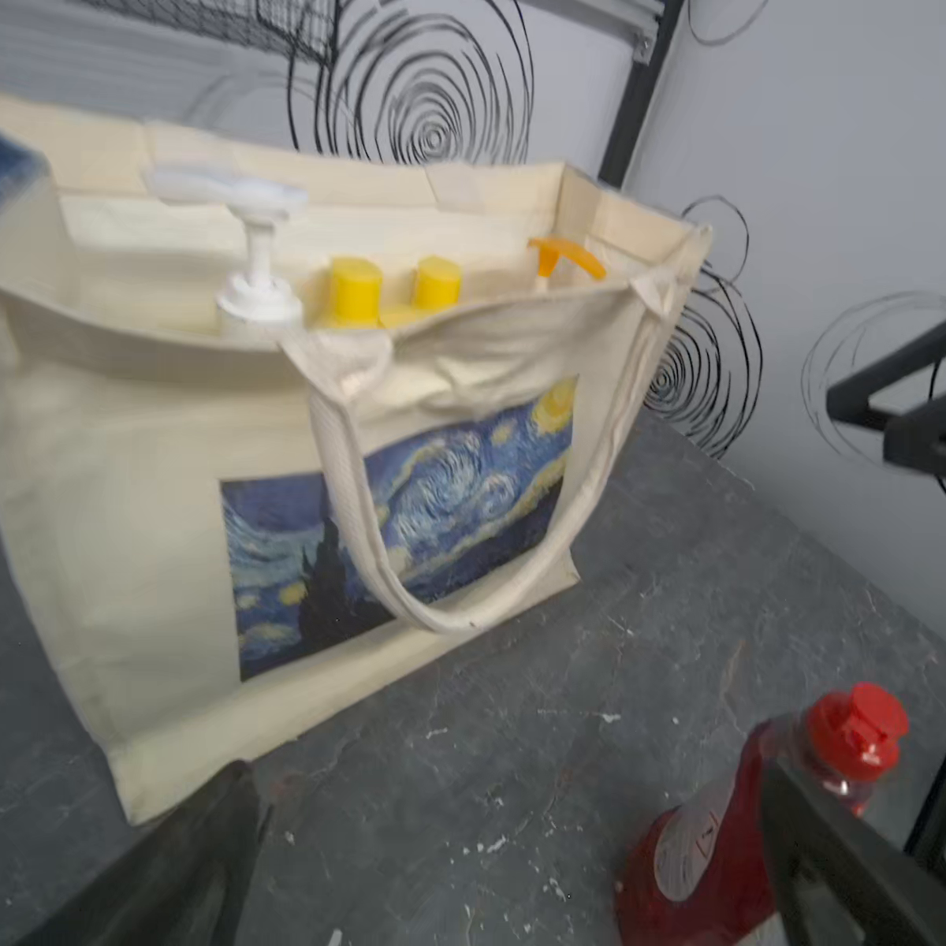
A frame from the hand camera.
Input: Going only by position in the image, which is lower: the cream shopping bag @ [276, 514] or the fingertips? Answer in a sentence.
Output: The fingertips are lower in the image.
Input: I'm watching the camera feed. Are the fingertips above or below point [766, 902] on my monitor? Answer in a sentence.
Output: In the 2D image, the fingertips are above point [766, 902].
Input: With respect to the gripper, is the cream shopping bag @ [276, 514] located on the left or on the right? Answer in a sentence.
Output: To reach the cream shopping bag @ [276, 514], the hand has to go left.
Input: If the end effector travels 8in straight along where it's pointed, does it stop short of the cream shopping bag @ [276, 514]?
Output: no
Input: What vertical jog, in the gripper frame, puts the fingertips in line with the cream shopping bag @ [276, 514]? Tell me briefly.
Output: Move the gripper 0.9in down.
